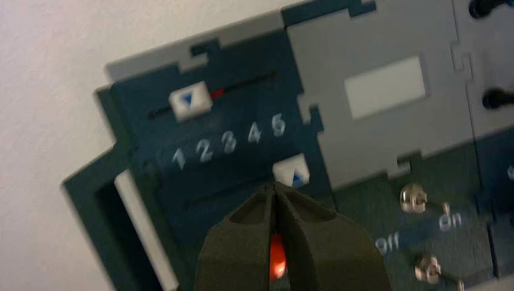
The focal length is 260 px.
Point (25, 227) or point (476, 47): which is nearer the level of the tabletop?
point (25, 227)
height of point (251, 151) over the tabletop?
8.7 cm
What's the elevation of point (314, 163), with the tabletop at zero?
8.6 cm
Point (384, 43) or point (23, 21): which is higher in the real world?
point (384, 43)
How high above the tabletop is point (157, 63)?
8.8 cm
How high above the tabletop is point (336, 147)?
8.6 cm
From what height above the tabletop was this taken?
23.8 cm
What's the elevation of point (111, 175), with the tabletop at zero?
8.8 cm
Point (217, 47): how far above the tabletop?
8.7 cm
